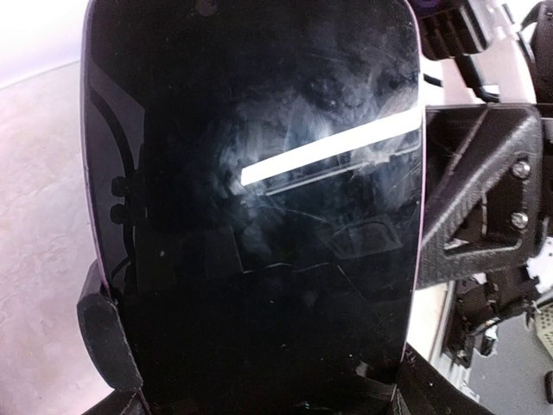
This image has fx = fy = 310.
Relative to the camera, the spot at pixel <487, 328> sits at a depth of 38.3 centimeters.
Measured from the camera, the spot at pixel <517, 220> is 9.2 centimeters away.
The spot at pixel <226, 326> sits 5.9 centimeters from the camera.
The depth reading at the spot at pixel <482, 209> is 10.4 centimeters.
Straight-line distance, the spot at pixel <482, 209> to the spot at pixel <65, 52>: 58.7 centimeters.
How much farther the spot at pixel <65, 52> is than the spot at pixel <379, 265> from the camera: 32.0 centimeters.
